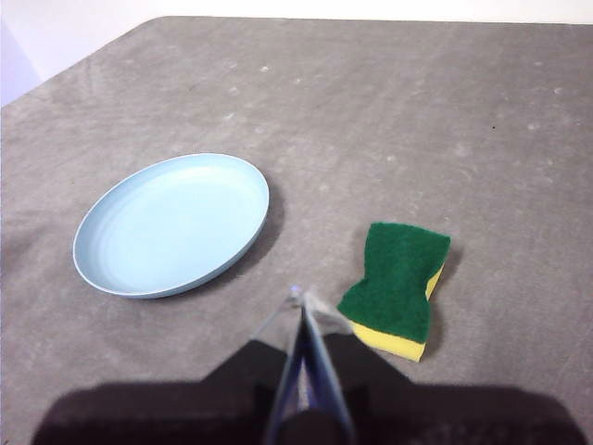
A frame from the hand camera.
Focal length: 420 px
Query: What's the distance to point <125, 40> from the camera position? In centimeters, please.
Result: 91.4
Query: Work out how far the cloth located at <397, 286> is from the camera's viewpoint. In centimeters, please.
Result: 31.4
Query: Guess how far point <569, 25> is from the lens. In centimeters, please.
Result: 62.3
